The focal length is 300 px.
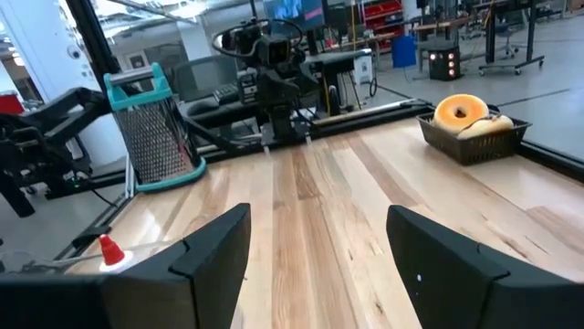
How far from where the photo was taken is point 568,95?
10.027 ft

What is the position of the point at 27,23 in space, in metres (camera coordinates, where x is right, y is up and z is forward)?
(-2.680, 1.443, 2.996)

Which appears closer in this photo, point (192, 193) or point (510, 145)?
point (510, 145)

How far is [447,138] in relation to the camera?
497 millimetres

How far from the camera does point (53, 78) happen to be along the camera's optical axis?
3.201m

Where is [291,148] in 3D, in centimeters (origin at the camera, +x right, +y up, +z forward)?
(-0.3, 4.3, 73.5)

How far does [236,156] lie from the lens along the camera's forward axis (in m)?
0.763

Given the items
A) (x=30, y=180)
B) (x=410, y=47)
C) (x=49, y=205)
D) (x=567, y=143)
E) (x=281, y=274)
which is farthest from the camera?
(x=410, y=47)

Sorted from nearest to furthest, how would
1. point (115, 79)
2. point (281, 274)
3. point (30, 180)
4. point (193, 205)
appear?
point (281, 274)
point (193, 205)
point (115, 79)
point (30, 180)

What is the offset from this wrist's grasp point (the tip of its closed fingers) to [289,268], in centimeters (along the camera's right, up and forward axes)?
(-1.4, -10.1, 24.0)

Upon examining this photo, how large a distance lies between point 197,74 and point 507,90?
11.799 feet

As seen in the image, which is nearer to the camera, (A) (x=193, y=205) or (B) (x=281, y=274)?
(B) (x=281, y=274)

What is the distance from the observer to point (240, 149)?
757 mm

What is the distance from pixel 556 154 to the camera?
42.3 cm

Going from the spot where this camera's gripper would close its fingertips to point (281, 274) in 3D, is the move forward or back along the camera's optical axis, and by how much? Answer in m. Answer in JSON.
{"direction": "forward", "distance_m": 0.233}

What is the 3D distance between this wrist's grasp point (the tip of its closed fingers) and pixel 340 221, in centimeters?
31.4

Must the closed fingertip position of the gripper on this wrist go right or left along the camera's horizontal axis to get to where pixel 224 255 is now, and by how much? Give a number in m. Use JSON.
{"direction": "left", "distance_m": 0.028}

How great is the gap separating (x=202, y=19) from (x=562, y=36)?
5957 millimetres

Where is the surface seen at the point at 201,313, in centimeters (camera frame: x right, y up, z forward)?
(-2.0, -3.2, 6.4)

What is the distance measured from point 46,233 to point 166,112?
337 millimetres

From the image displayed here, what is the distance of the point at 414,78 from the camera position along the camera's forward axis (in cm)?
510.0

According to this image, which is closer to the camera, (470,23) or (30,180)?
(30,180)

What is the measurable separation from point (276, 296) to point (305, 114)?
1.968ft

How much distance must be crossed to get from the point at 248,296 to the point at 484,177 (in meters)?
0.370

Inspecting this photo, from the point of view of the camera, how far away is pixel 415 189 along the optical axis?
0.445m

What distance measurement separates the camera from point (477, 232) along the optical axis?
336 mm

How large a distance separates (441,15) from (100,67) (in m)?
5.421
